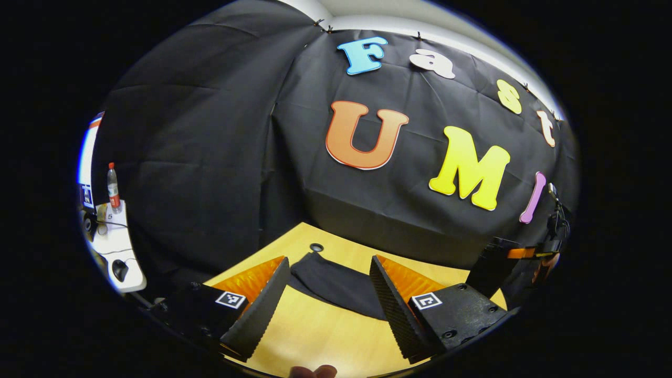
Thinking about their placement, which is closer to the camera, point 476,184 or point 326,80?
point 476,184

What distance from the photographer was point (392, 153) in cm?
60.2

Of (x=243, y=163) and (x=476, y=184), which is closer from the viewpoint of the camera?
(x=476, y=184)

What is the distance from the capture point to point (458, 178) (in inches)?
20.24

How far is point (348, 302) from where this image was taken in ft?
1.16

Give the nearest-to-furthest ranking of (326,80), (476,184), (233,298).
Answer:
1. (233,298)
2. (476,184)
3. (326,80)

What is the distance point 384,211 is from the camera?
627mm

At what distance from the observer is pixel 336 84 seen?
2.061ft

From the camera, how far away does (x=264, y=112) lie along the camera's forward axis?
628mm

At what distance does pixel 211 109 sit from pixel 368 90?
66.1 cm

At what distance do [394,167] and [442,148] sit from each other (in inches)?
8.47

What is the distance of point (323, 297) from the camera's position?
356 mm

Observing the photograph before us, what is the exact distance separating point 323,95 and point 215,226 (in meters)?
0.84

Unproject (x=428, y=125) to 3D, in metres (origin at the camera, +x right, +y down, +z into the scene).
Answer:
(0.366, -0.300, 0.539)

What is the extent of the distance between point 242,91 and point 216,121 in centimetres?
18.4

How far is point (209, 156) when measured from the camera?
1.695ft

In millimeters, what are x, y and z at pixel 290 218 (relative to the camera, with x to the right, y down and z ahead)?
(-223, 150, 815)

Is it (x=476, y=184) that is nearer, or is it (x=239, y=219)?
(x=476, y=184)

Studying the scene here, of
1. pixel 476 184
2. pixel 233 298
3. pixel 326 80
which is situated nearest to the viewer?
pixel 233 298

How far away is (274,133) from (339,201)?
45.6 cm

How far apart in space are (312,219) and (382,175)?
39.0 centimetres

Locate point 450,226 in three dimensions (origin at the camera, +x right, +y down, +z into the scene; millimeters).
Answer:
(453, 150, 533)

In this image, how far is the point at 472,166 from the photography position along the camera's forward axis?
1.577 feet
